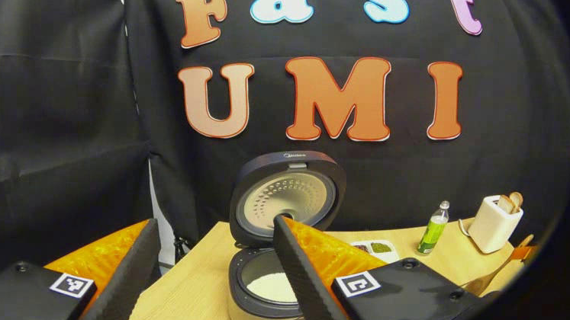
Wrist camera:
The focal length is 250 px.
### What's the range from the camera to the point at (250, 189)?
41.8 centimetres

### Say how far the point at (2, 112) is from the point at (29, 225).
40.1 centimetres

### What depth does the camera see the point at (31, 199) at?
41.6 centimetres

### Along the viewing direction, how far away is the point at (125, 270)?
8.2 centimetres

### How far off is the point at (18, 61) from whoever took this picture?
32.0 centimetres

